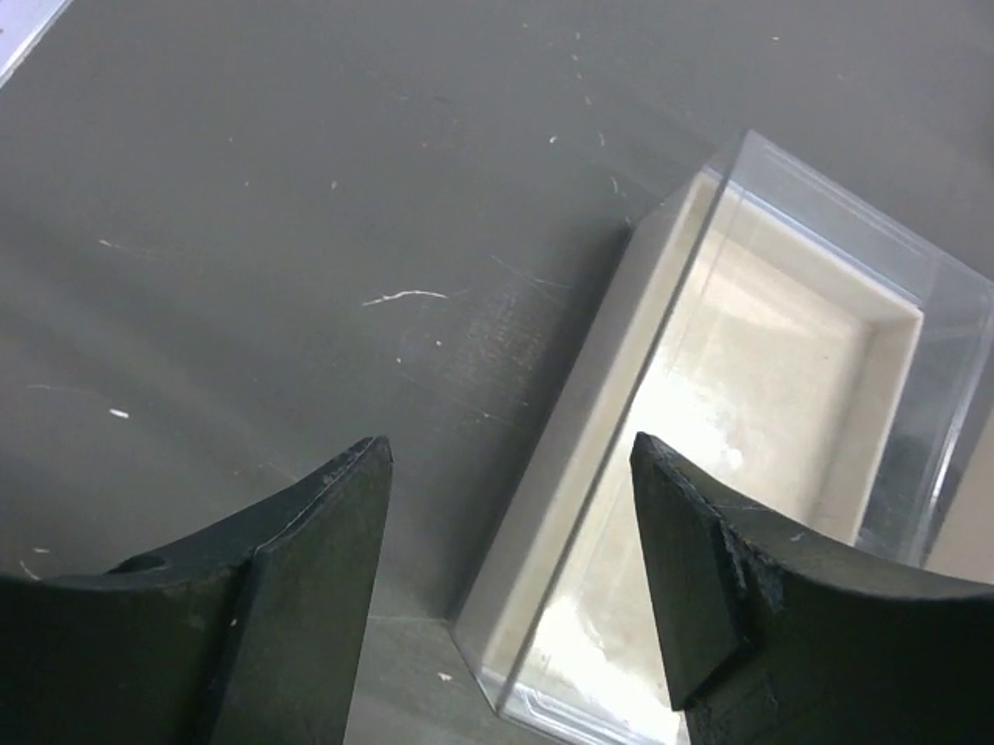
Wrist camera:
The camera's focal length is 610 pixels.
**Question:** sideways offset the beige box seen at (777, 359) vs gripper
A) left: 0.128 metres B) right: 0.128 metres
**Answer:** B

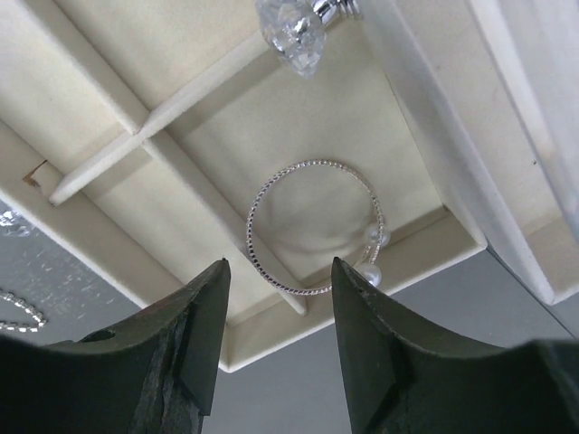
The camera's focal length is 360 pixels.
**Question:** sideways offset the cream compartmented drawer seen at (181, 181) vs gripper
A) right: 0.034 metres B) left: 0.034 metres
**Answer:** B

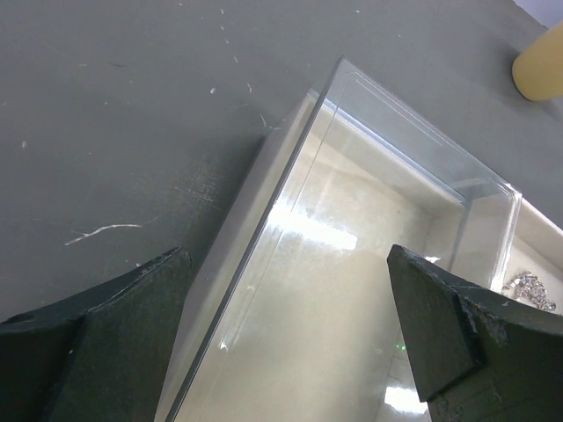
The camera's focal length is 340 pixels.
**Question:** sideways offset the pale yellow cup seen at (541, 69) vs gripper
A) left: 0.279 metres B) right: 0.279 metres
**Answer:** B

